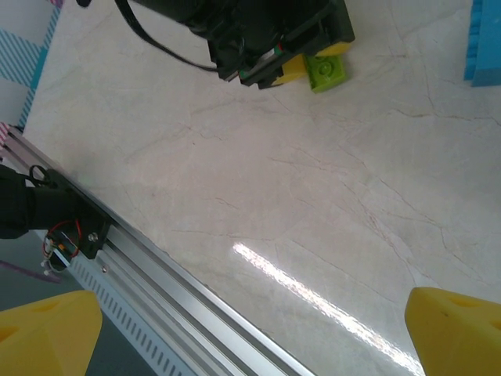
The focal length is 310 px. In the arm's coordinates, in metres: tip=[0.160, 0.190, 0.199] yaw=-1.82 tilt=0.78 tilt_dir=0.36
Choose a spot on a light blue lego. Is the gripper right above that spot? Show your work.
Light blue lego: at (482, 70)
Spot straight below the gripper: (363, 260)
Error right in the picture ~ 0.089 m
Error up in the picture ~ 0.128 m
Picture right, in the arm's axes = (cos(yaw), sin(yaw)) = (cos(-1.82), sin(-1.82)) = (-0.247, -0.969)
Picture up, in the arm's axes = (-sin(yaw), cos(yaw)) = (0.969, -0.247)
Move = error right * picture right + error up * picture up = 0.089 * (-0.247, -0.969) + 0.128 * (0.969, -0.247) = (0.102, -0.118) m
New position = tip + move = (0.160, 0.190) + (0.102, -0.118) = (0.262, 0.072) m
Length of the move = sqrt(0.102**2 + (-0.118)**2) = 0.156 m
Lined up (within 0.02 m)? 0.156 >= 0.02, so no
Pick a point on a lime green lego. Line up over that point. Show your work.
Lime green lego: at (326, 70)
Spot straight below the gripper: (363, 260)
Error right in the picture ~ -0.017 m
Error up in the picture ~ 0.166 m
Picture right, in the arm's axes = (cos(yaw), sin(yaw)) = (cos(-1.82), sin(-1.82)) = (-0.247, -0.969)
Picture up, in the arm's axes = (-sin(yaw), cos(yaw)) = (0.969, -0.247)
Move = error right * picture right + error up * picture up = -0.017 * (-0.247, -0.969) + 0.166 * (0.969, -0.247) = (0.165, -0.025) m
New position = tip + move = (0.160, 0.190) + (0.165, -0.025) = (0.325, 0.165) m
Length of the move = sqrt(0.165**2 + (-0.025)**2) = 0.167 m
Lined up already (within 0.02 m)? 0.167 >= 0.02, so no
